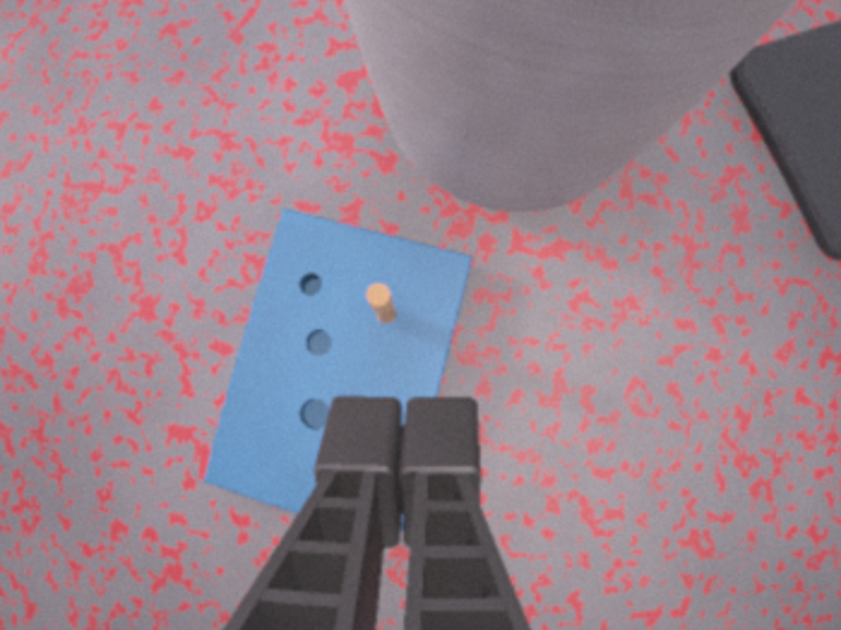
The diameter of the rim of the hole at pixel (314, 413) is 0.7 centimetres.
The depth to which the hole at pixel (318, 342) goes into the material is 0.4 centimetres.
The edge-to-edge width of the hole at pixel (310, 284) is 0.6 centimetres.
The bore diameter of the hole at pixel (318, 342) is 0.6 centimetres.
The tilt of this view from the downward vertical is 8 deg.
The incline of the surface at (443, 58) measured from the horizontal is 87 deg.
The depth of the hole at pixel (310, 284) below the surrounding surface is 0.7 centimetres.
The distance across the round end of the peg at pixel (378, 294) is 0.5 centimetres.
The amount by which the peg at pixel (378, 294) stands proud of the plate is 2.6 centimetres.
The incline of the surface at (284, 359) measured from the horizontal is 0 deg.
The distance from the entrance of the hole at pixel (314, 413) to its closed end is 0.5 centimetres.
